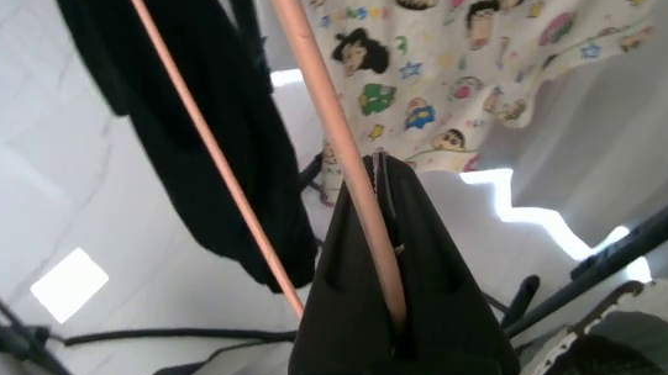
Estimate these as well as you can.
- What is the distance between the camera and point (48,128)? (Unit: centimeters)
- about 134.1 centimetres
- Distance, point (48,128) to point (432,154)? (Unit: centimeters)
- about 134.4 centimetres
- what is distance between point (19,107) and point (154,312)
(Unit: centimeters)
- about 92.2 centimetres
